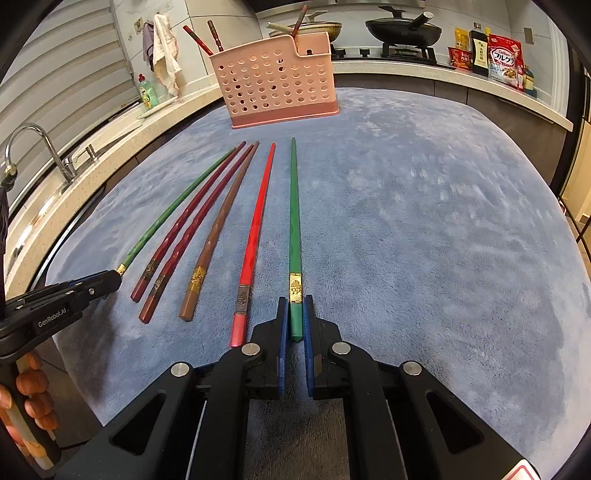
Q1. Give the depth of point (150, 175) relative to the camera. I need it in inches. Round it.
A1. 12

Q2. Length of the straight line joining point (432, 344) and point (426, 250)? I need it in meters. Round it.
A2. 0.06

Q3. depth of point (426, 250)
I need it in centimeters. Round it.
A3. 13

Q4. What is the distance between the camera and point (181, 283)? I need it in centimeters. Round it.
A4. 15

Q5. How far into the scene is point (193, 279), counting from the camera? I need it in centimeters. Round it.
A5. 14

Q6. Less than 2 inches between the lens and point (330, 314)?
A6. no

